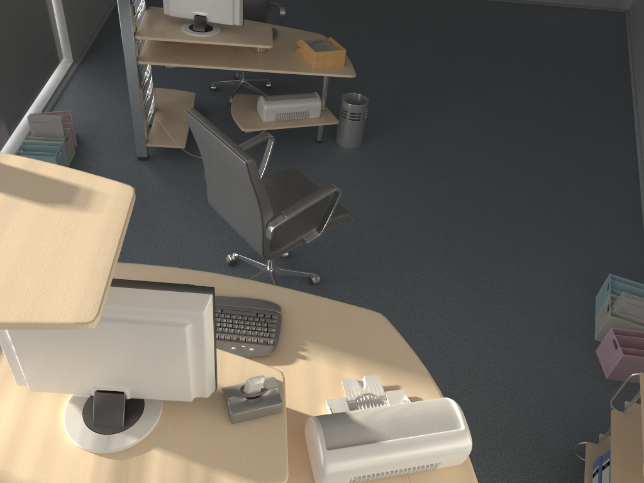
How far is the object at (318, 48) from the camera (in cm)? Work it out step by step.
Opposite edges: (300, 47), (345, 49)
Real size ≈ 30.7 cm
Size in the image = √((345 − 300)² + (49 − 47)²) = 45 px
Focal length ≈ 560 px
Depth = focal length × real size ÷ size in the image = 560 × 30.7 ÷ 45 = 382.0 cm
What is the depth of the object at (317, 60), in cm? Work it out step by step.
Opposite edges: (295, 51), (345, 53)
Real size ≈ 34.2 cm
Size in the image = √((345 − 295)² + (53 − 51)²) = 50 px
Depth = focal length × real size ÷ size in the image = 560 × 34.2 ÷ 50 = 383.0 cm
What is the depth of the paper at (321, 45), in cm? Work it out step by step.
Opposite edges: (305, 40), (336, 50)
Real size ≈ 21.9 cm
Size in the image = √((336 − 305)² + (50 − 40)²) = 33 px
Depth = focal length × real size ÷ size in the image = 560 × 21.9 ÷ 33 = 371.6 cm
